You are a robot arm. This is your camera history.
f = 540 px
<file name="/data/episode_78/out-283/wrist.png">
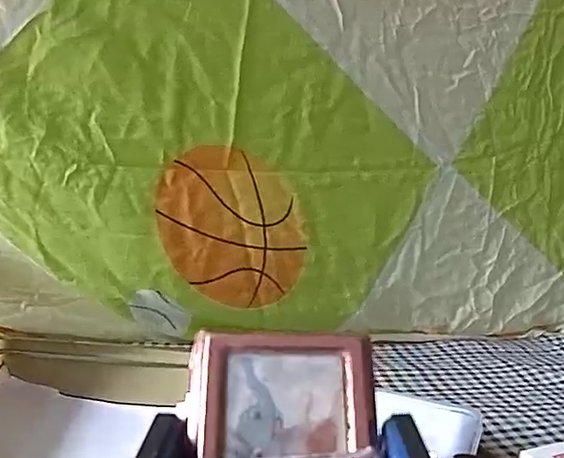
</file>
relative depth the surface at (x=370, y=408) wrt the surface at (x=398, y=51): -451 millimeters
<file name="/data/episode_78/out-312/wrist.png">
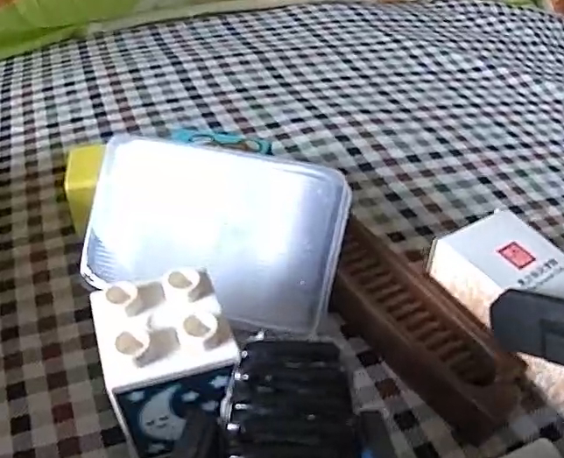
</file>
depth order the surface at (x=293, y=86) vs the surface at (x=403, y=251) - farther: The surface at (x=293, y=86)
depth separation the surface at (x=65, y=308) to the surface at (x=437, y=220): 50 millimeters
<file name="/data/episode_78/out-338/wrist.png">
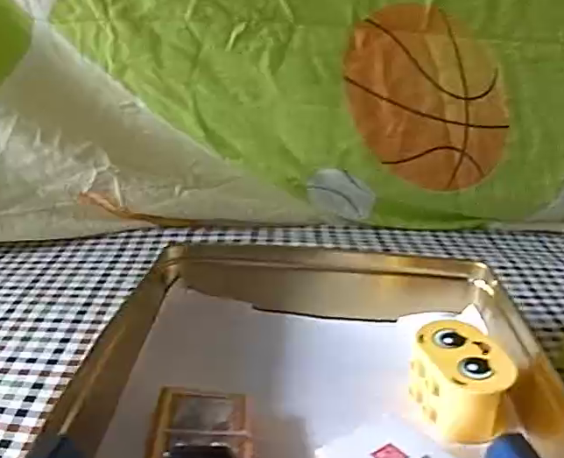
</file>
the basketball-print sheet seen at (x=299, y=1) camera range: 387 millimeters
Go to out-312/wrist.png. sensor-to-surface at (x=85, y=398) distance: 146 millimeters
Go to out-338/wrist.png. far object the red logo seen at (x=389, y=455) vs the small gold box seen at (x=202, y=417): The small gold box
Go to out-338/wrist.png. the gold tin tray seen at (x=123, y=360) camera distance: 250 millimeters
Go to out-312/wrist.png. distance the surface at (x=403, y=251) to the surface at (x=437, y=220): 29 millimeters
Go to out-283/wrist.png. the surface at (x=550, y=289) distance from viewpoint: 644 millimeters
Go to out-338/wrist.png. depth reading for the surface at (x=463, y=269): 308 millimeters
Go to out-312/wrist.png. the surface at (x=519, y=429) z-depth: 144 millimeters
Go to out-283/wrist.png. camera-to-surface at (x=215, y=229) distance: 517 millimeters
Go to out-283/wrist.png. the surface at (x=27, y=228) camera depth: 478 millimeters
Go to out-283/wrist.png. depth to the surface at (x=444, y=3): 577 millimeters
